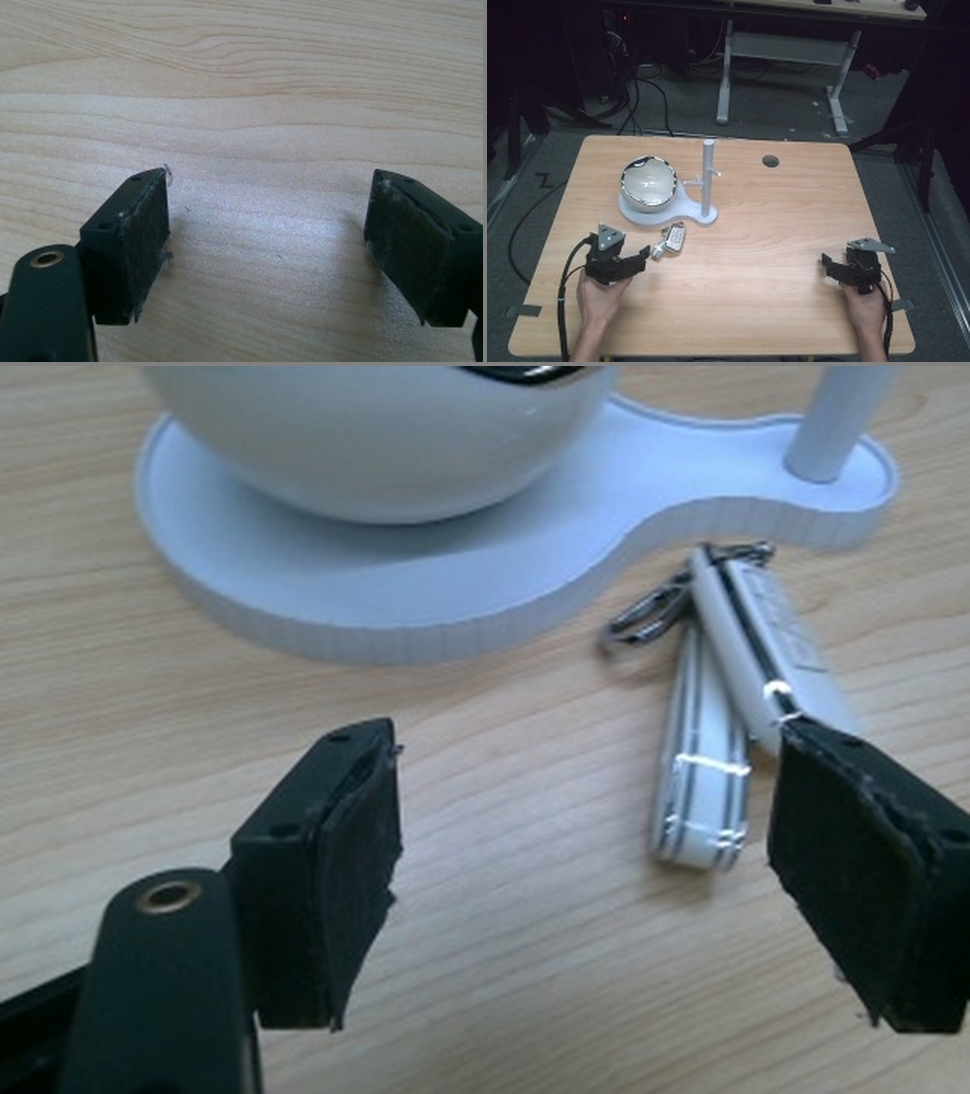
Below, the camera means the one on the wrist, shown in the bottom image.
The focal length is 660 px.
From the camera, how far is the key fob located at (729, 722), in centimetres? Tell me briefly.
Maybe 15.7 cm.

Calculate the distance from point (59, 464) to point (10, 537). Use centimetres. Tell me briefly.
approx 3.9 cm

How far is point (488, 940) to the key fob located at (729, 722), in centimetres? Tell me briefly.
~7.7 cm

